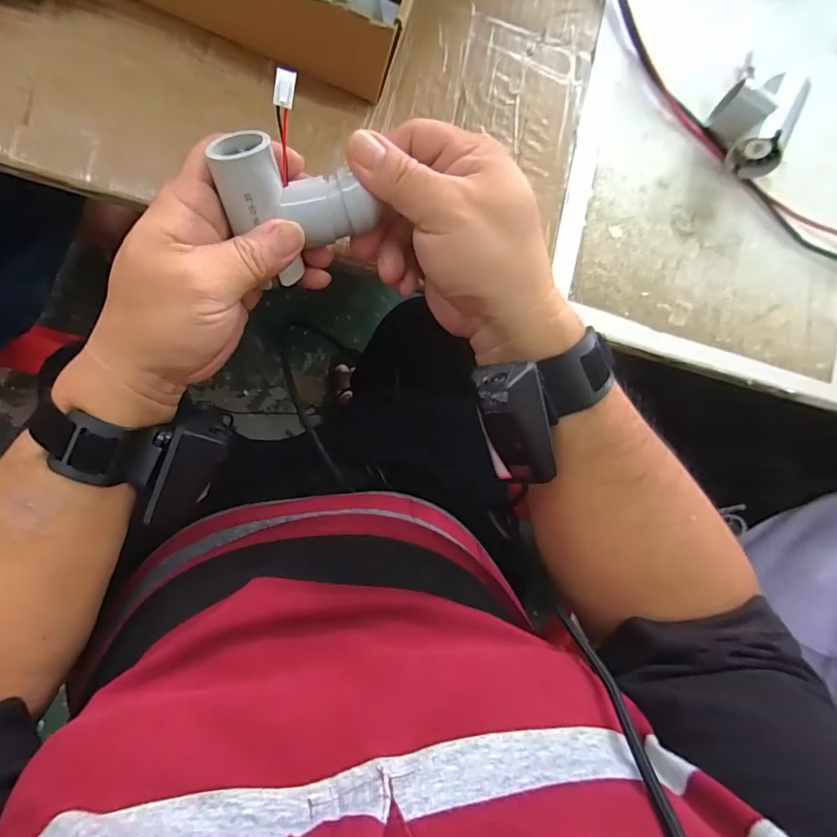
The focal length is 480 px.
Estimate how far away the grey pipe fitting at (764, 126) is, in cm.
36.4
